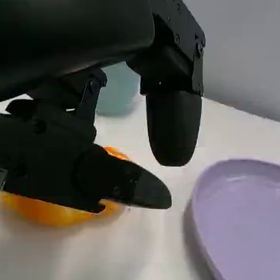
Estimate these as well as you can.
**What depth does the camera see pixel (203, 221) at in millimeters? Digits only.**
250

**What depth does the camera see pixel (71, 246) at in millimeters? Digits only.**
209

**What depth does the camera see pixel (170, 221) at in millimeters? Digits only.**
249

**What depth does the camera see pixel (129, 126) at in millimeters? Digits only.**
350

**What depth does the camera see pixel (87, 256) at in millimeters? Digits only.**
206

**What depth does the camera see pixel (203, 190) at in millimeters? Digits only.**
275

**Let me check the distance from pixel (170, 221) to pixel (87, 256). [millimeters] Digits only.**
75

